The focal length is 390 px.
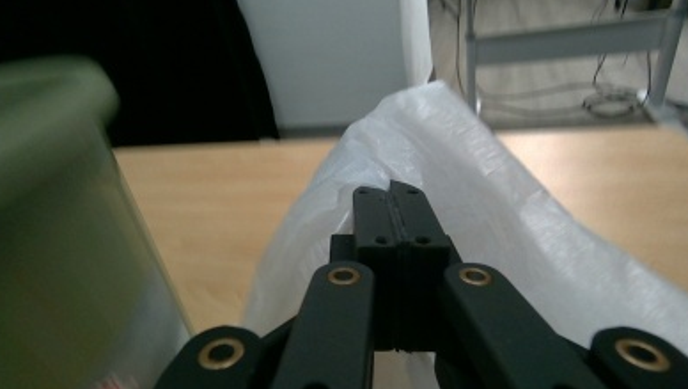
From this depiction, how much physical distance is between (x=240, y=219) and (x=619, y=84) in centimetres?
209.5

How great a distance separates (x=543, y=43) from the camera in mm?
1568

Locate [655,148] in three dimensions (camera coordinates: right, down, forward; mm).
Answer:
(300, -44, 362)

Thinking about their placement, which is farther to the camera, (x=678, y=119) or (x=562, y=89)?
(x=562, y=89)

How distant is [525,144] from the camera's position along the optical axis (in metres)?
0.416

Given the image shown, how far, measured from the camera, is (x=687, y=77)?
5.773ft

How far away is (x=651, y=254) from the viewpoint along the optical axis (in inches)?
10.30

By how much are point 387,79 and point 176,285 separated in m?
1.589

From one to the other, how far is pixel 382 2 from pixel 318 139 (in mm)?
764

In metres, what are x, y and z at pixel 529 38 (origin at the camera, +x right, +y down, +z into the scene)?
(0.770, -0.649, 1.572)

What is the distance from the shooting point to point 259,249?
356 mm

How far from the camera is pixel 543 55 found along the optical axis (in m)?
1.593

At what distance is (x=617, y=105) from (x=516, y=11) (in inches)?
83.40

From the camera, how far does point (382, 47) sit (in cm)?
168.5

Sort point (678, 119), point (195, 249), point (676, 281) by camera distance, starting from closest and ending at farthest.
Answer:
point (676, 281), point (195, 249), point (678, 119)

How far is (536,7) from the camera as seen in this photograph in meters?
3.333

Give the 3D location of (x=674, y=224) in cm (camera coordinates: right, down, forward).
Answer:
(24.5, 2.2, 27.9)

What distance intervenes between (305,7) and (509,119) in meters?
1.053

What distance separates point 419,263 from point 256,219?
0.338 metres

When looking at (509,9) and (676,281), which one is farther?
(509,9)

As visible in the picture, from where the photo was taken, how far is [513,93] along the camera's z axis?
2008 mm

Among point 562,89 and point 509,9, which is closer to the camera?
point 562,89

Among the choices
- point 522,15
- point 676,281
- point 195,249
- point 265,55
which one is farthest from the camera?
point 522,15
